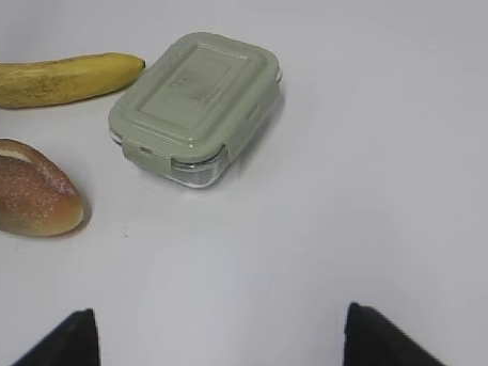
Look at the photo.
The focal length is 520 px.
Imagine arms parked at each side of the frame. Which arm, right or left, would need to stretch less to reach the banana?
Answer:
left
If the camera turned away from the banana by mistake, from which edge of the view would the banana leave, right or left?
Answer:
left
